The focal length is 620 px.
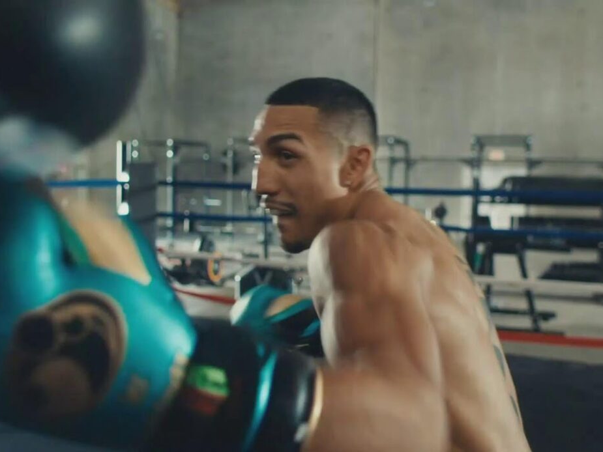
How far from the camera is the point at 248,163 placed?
26.7ft

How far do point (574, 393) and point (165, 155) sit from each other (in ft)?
23.3

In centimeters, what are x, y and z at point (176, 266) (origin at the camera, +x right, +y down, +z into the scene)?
(-98, 32, 489)

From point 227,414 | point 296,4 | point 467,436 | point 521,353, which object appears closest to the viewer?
point 227,414

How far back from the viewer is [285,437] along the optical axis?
62cm

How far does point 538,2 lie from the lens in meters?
6.70

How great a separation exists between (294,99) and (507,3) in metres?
6.60

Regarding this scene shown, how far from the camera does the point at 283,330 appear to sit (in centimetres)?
141

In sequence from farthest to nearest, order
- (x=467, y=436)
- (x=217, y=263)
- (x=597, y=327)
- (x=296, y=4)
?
(x=296, y=4), (x=217, y=263), (x=597, y=327), (x=467, y=436)

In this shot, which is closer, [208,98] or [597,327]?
[597,327]

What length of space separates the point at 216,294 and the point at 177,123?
4.53m

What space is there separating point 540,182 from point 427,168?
2.08 meters

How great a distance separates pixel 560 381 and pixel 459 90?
508 centimetres

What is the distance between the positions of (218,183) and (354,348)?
3363 mm

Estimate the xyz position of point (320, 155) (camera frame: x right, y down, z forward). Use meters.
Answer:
(0.03, -0.12, 1.05)

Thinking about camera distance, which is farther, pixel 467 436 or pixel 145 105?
pixel 145 105

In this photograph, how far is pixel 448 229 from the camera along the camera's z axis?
12.0ft

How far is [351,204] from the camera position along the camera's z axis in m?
1.09

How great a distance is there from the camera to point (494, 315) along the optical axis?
168 inches

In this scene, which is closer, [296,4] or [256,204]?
[256,204]

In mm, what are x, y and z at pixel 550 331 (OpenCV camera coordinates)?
(1517, 641, 3753)

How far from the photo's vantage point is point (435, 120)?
7.12 m

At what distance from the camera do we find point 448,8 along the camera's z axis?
278 inches
